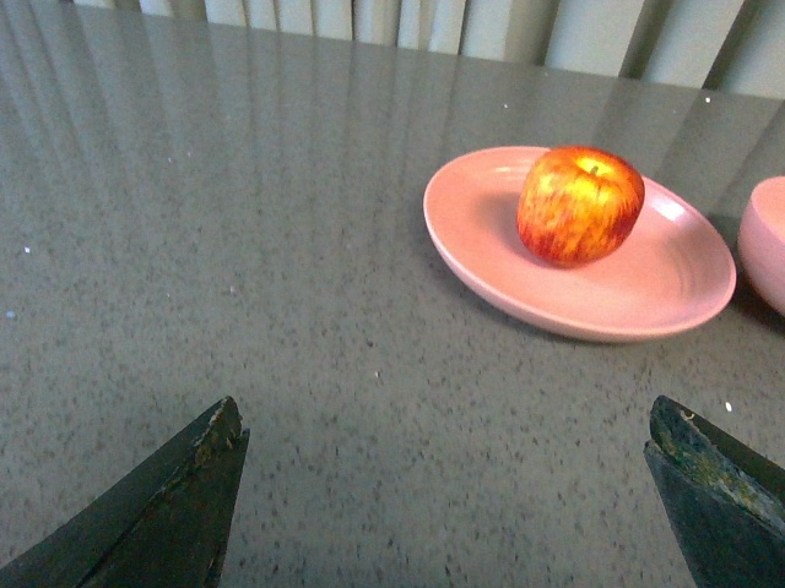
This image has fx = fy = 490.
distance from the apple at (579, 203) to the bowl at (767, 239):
0.113 meters.
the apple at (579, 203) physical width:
0.067 meters.
